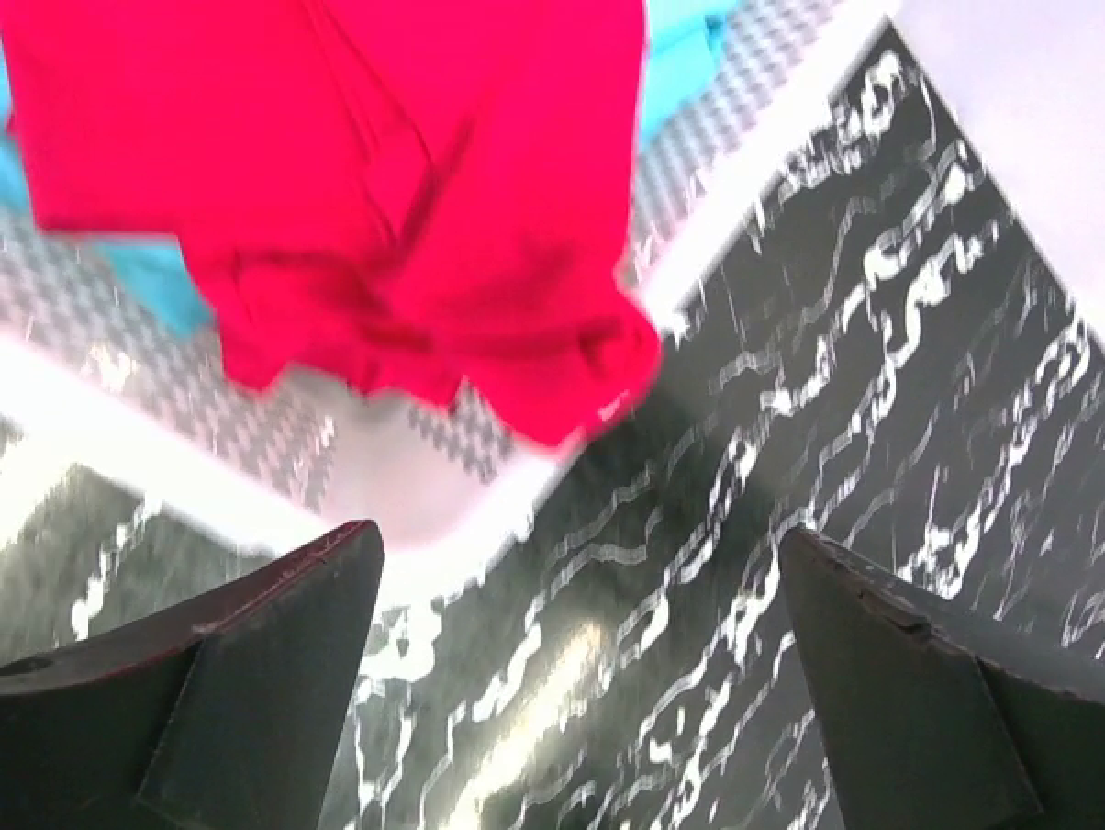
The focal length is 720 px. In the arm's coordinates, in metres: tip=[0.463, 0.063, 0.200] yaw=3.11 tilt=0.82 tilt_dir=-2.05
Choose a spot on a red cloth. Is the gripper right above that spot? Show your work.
Red cloth: pixel (386, 179)
Going straight down, the gripper lands at: (446, 457)
Offset right in the image ≈ -0.024 m
Offset up in the image ≈ 0.085 m
Image right, in the arm's axes = (cos(yaw), sin(yaw)) = (cos(3.11), sin(3.11)) = (-1.000, 0.032)
Image up, in the arm's axes = (-sin(yaw), cos(yaw)) = (-0.032, -1.000)
Move = offset right × image right + offset up × image up = -0.024 × (-1.000, 0.032) + 0.085 × (-0.032, -1.000) = (0.021, -0.086) m
Goal = tip + move = (0.463, 0.063) + (0.021, -0.086) = (0.484, -0.023) m
Length of the move = √(0.021² + (-0.086)²) = 0.089 m
Lined up (within 0.02 m)? 0.089 ≥ 0.02, so no
